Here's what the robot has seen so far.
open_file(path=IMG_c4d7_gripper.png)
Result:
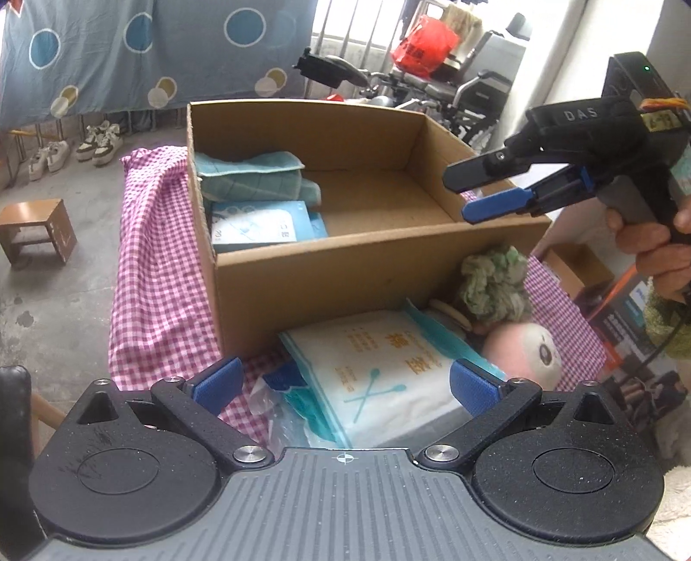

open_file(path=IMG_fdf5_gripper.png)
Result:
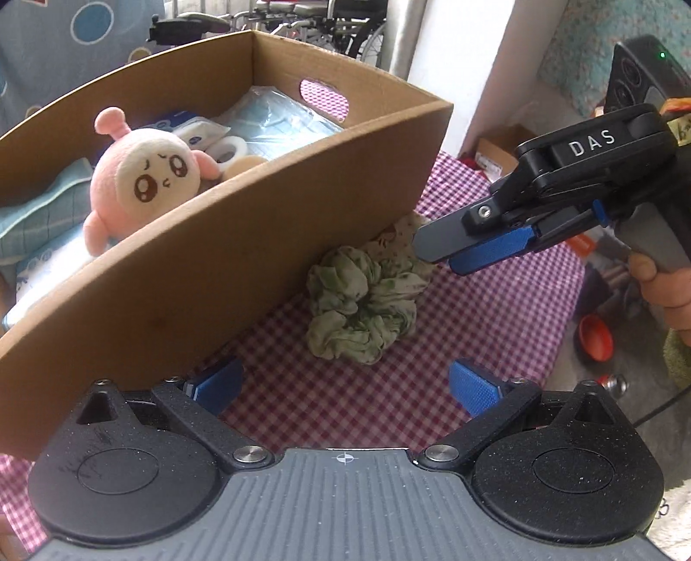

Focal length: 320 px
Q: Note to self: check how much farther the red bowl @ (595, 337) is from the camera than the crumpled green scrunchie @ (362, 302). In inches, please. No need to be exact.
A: 21 inches more distance.
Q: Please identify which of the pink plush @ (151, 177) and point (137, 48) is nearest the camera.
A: Closer: the pink plush @ (151, 177)
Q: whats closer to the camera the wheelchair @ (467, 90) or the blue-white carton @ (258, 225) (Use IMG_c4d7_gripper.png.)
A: The blue-white carton, by the look of it.
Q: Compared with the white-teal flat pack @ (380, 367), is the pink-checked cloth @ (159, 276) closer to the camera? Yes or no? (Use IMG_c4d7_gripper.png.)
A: No
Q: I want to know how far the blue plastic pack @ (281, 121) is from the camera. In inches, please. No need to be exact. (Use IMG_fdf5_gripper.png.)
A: It's about 12 inches away.
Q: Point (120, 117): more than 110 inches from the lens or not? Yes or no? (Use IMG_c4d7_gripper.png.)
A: No
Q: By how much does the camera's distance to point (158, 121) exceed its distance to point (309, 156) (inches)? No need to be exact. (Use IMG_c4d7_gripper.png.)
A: Estimated 35 inches.
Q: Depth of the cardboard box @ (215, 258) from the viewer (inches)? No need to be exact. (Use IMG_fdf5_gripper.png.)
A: 5 inches or so.
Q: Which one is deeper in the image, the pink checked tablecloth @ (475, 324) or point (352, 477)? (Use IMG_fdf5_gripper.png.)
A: The pink checked tablecloth @ (475, 324) is further away.
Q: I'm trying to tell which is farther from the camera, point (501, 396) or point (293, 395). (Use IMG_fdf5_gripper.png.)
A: Point (293, 395) is farther.
